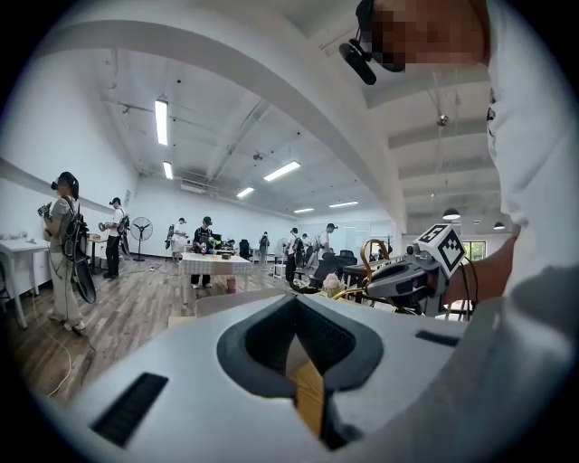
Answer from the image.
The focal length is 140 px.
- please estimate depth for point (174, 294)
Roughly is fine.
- 196 cm.
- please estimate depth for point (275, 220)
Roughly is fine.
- 695 cm.
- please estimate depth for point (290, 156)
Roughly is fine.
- 377 cm.
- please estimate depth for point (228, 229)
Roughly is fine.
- 579 cm.
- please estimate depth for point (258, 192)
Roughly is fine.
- 634 cm.
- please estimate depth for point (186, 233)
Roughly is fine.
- 467 cm.
